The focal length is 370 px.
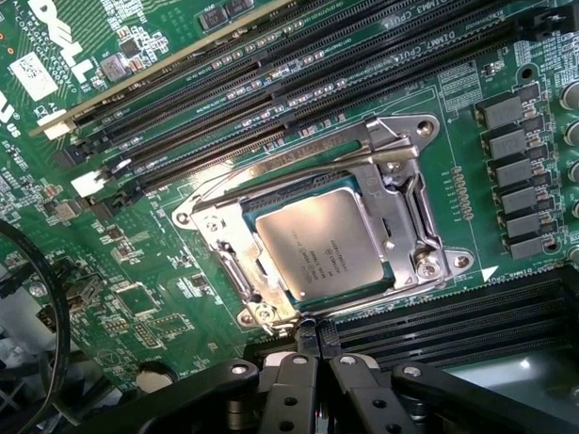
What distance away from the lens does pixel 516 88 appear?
11.3 centimetres

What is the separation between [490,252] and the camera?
141mm

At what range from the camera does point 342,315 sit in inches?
6.41

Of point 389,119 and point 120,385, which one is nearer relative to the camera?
point 389,119

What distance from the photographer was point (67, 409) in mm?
178

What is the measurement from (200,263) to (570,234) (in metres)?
0.142

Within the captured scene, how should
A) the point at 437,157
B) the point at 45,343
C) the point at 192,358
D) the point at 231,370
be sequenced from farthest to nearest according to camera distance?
1. the point at 45,343
2. the point at 192,358
3. the point at 437,157
4. the point at 231,370

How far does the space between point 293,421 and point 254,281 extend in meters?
0.078

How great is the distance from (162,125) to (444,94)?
0.093m

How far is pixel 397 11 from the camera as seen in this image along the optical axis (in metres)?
0.104

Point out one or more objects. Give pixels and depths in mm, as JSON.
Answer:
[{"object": "cpu", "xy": [323, 241], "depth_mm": 135}]

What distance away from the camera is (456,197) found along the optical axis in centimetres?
13.1

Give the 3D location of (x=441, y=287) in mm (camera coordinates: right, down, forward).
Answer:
(61, 29, 150)

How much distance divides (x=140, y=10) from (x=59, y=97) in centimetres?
4.4

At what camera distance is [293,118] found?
0.119m

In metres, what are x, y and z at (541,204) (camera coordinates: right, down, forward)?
(0.088, -0.004, 0.128)

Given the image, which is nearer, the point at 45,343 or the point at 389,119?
the point at 389,119

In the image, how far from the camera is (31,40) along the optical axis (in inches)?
4.67
